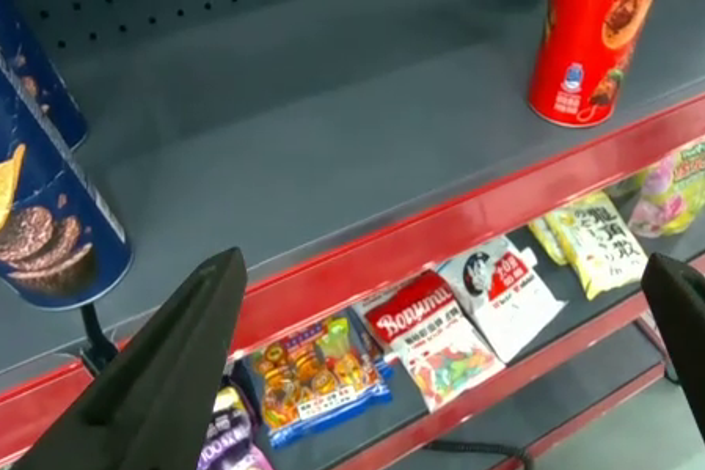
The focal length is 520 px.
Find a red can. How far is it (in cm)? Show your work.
Location: (592, 25)
Edges: (542, 48), (625, 67)
Size in pixels = sqrt((625 - 542)^2 + (67 - 48)^2) = 85 px
Actual size ≈ 5.8 cm
Distance from the camera = focal length * actual size / size in pixels = 520 * 5.8 / 85 = 35.5 cm
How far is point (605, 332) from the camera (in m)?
0.827
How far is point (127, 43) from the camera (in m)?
0.451
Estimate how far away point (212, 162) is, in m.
0.364
